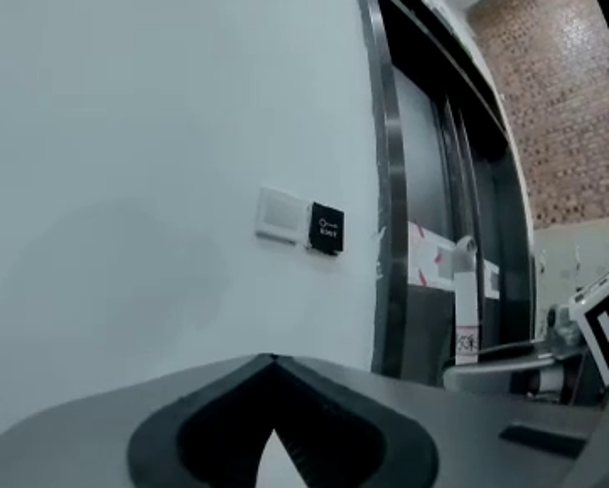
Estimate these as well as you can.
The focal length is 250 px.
Operator: please estimate depth for the point at (479,159)
Use a full sentence.
Robot: The distance from the camera to the point at (479,159) is 65.0 inches.
Operator: Based on this photo, what's the distance between the point at (66,350) and the point at (68,71)? Use a full sentence.
Robot: The actual distance between the point at (66,350) and the point at (68,71) is close to 15.9 inches.
Operator: What's the camera depth reading for the point at (338,19)? Use a full sentence.
Robot: In camera coordinates, the point at (338,19) has a depth of 26.0 inches.
Operator: What's the z-distance of the point at (380,144) from the camera? Use a full sentence.
Robot: By my estimate, the point at (380,144) is 24.8 inches from the camera.
Operator: I want to know how far the point at (66,350) is from the camera. Use a full sentence.
Robot: The point at (66,350) appears at a camera distance of 8.9 inches.
